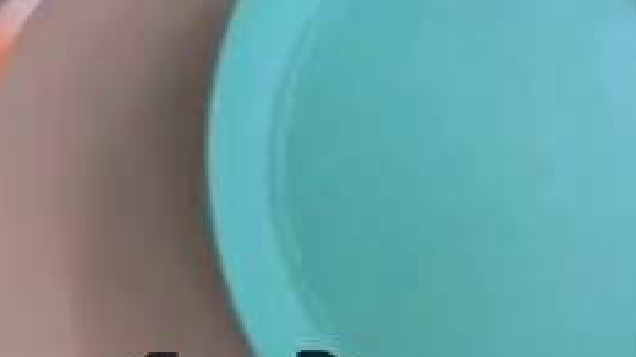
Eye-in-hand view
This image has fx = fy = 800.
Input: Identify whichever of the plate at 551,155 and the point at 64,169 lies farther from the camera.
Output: plate at 551,155
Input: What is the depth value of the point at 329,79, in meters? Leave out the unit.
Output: 0.301
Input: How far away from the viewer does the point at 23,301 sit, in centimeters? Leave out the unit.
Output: 25.8
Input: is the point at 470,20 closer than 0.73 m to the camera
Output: Yes
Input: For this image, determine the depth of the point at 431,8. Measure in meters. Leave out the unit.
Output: 0.317
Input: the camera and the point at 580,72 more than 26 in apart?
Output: No
